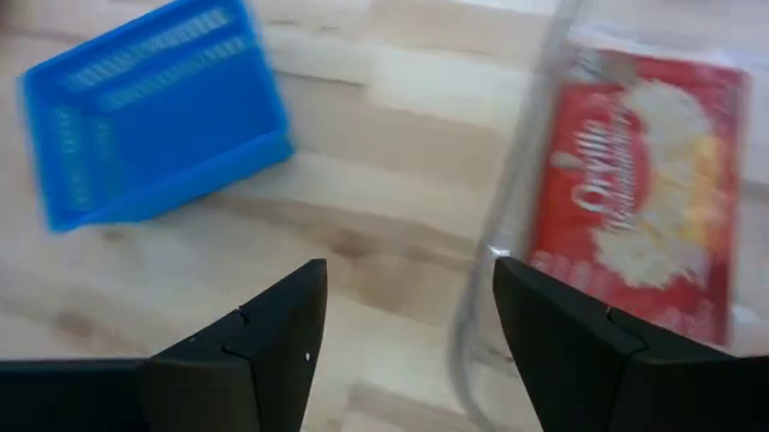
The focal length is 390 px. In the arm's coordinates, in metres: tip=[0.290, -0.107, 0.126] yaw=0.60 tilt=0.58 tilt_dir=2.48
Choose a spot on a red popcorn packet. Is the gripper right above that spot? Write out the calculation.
Red popcorn packet: pixel (637, 205)
Where the gripper would land: (443, 286)
Gap right in the picture ≈ 0.110 m
Gap up in the picture ≈ 0.044 m
Picture right, in the arm's axes = (cos(yaw), sin(yaw)) = (cos(0.60), sin(0.60)) = (0.825, 0.565)
Picture up, in the arm's axes = (-sin(yaw), cos(yaw)) = (-0.565, 0.825)
Move = gap right × picture right + gap up × picture up = 0.110 × (0.825, 0.565) + 0.044 × (-0.565, 0.825) = (0.066, 0.098) m
Target = tip + move = (0.290, -0.107) + (0.066, 0.098) = (0.356, -0.009) m
Length of the move = √(0.066² + 0.098²) = 0.118 m
Lined up (within 0.02 m)? 0.118 ≥ 0.02, so no
